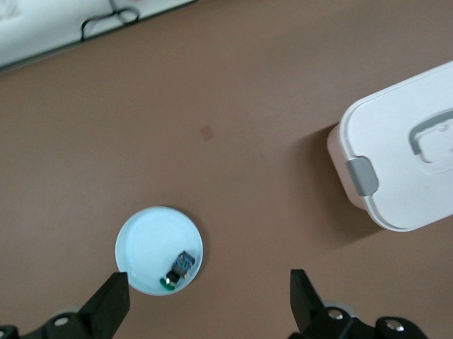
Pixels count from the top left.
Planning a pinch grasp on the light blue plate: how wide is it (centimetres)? 18
